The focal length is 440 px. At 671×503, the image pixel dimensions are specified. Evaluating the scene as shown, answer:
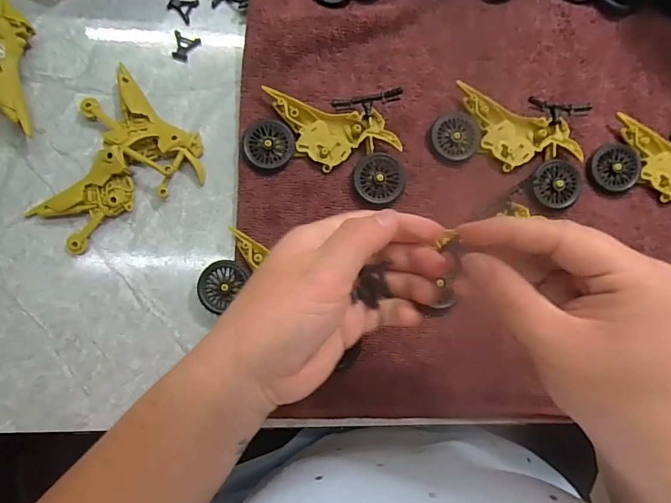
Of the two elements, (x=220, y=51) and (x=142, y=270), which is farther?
(x=220, y=51)

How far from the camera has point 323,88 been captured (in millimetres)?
347

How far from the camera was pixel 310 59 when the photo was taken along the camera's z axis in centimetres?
34.7

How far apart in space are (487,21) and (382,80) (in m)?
0.10

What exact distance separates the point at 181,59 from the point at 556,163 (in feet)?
0.97

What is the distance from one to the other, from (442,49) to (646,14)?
0.568 feet

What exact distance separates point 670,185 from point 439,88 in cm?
19.4

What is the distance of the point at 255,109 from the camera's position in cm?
33.2

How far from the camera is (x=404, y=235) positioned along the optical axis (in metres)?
0.25

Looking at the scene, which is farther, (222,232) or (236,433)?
(222,232)

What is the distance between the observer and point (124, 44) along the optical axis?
328 mm

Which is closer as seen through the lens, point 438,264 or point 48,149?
point 438,264

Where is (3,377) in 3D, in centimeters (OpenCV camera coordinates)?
(-22.7, 8.6, 27.1)

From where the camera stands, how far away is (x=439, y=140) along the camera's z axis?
351mm

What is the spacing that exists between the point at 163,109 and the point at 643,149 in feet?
1.22

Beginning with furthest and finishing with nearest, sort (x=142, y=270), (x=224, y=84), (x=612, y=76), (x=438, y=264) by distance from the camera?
1. (x=612, y=76)
2. (x=224, y=84)
3. (x=142, y=270)
4. (x=438, y=264)

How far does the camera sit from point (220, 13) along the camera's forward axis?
349mm

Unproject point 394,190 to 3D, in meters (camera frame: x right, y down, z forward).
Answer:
(0.041, -0.044, 0.334)

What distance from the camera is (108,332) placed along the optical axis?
0.941 feet

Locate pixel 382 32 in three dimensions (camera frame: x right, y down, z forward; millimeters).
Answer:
(33, -168, 361)

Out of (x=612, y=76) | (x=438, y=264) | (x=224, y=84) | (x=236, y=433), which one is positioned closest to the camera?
(x=236, y=433)

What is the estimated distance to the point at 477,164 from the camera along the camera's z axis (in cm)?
35.7

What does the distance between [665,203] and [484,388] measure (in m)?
0.21
